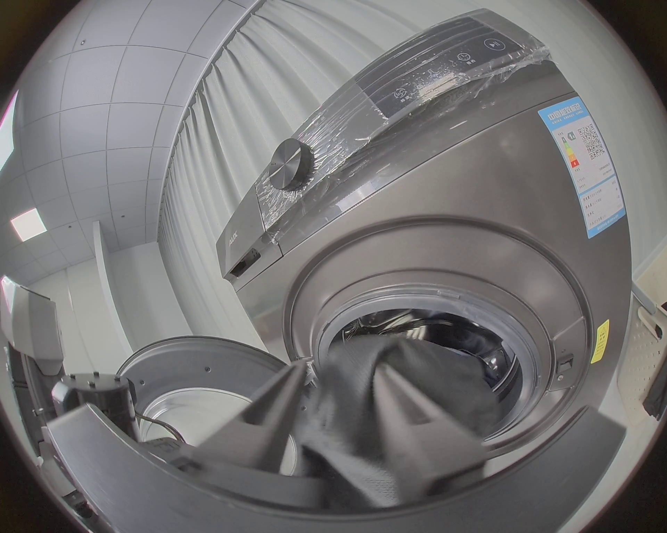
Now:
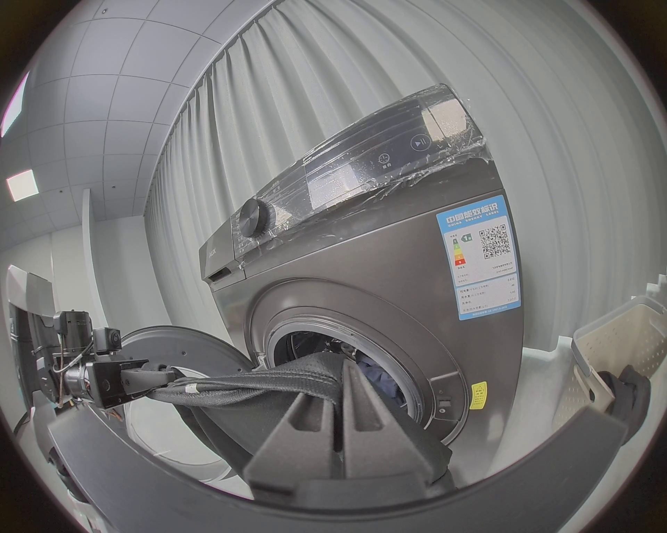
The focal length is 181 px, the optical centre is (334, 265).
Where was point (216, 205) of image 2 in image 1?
[227, 210]
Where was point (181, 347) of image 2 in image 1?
[204, 362]
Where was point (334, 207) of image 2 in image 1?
[419, 110]
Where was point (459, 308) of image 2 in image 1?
[586, 222]
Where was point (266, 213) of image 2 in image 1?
[309, 154]
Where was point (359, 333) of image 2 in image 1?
[466, 294]
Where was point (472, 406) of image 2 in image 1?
[593, 359]
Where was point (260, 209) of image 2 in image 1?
[301, 149]
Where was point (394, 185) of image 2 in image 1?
[488, 79]
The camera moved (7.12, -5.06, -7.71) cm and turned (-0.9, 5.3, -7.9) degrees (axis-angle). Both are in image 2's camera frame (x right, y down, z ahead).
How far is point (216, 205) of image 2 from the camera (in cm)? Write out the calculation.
Match in image 1: (227, 210)
Lens distortion: too large to triangulate
Depth by eye ≈ 109.2 cm
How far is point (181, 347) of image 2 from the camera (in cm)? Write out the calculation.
Match in image 1: (204, 362)
Lens distortion: too large to triangulate
Depth by eye ≈ 28.6 cm
